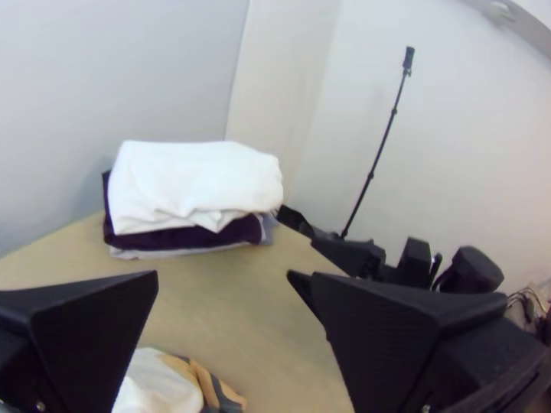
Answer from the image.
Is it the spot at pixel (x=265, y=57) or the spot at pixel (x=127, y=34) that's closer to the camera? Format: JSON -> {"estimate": "spot at pixel (x=127, y=34)"}
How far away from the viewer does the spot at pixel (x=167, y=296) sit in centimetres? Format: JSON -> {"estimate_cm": 37.7}
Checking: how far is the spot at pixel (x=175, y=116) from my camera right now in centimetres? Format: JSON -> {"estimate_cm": 73.5}
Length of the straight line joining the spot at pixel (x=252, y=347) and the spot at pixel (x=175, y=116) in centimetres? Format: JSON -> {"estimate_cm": 67.9}
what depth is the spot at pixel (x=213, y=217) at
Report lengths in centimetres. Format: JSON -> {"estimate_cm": 42.4}
